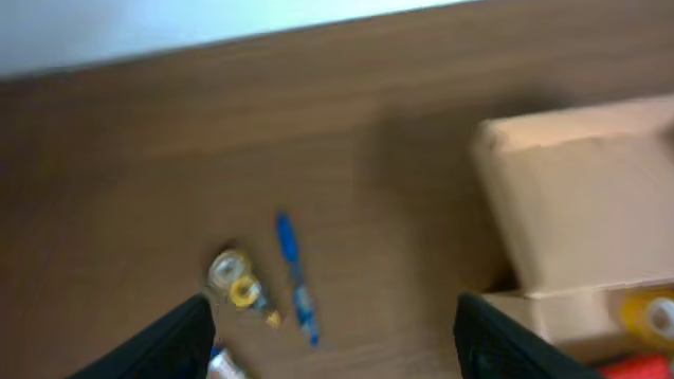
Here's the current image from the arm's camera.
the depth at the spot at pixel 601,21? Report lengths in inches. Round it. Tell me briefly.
Maybe 17 inches.
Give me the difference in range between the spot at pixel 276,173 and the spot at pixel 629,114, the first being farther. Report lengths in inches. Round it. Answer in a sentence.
The spot at pixel 276,173 is farther by 4 inches.
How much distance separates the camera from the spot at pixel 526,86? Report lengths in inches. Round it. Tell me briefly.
Estimated at 16 inches.
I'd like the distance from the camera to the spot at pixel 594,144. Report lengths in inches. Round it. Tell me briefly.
Depth: 12 inches.
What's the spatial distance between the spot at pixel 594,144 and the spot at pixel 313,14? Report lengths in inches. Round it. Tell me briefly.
Estimated: 13 inches.
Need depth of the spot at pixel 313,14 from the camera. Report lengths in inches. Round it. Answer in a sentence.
I'd say 17 inches.
